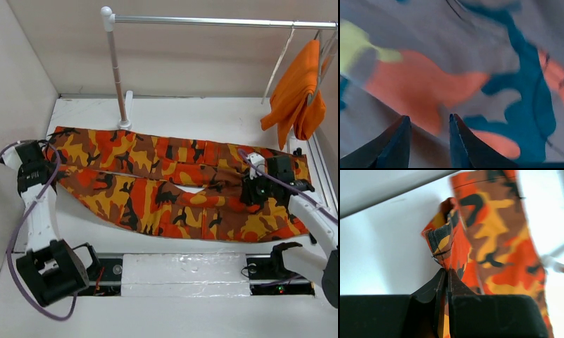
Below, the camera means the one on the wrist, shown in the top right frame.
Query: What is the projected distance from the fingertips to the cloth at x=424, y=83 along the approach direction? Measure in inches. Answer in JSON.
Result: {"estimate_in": 1.4}
